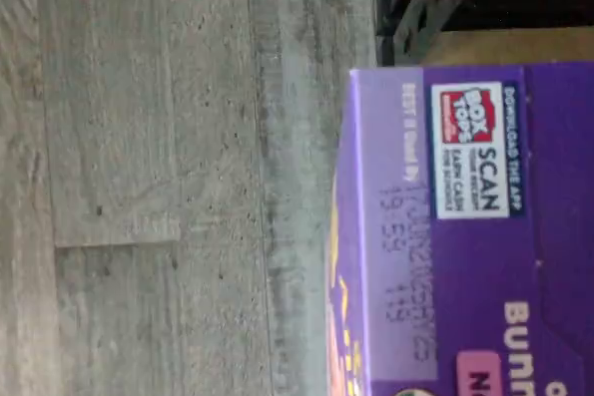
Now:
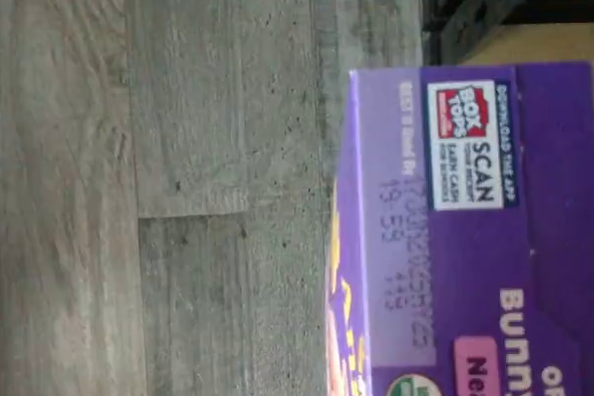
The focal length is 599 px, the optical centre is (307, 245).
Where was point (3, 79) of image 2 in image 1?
out of view
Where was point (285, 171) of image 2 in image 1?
[221, 194]
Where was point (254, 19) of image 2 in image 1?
[184, 22]
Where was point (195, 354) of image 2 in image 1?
out of view
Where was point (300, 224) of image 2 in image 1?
[239, 254]
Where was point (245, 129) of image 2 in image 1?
[175, 146]
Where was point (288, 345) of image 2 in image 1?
[224, 389]
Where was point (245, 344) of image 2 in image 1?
[176, 388]
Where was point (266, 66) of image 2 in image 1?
[198, 75]
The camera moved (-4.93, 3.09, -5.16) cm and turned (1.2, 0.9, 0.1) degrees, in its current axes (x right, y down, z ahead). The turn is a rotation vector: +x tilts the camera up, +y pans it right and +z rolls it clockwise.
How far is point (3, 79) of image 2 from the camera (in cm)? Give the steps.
In image 1: out of view, so can't triangulate
Depth ~ 45.7 cm
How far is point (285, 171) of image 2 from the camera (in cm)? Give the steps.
In image 1: (221, 194)
Lens distortion: small
Corrected for the turn = (221, 194) rotated by (-1.2, -0.9, -0.1) degrees = (211, 207)
Shift in x = 211 - 285 = -74 px
Pixels from centre = 211 - 307 = -96 px
Depth = (focal length * move right - pixels from centre * move ahead) / shift = (599 * (-4.93) - (-96) * (-5.16)) / (-74) = (-2953.07 - 495.36) / (-74) = -3448.43 / (-74) = 46.6 cm
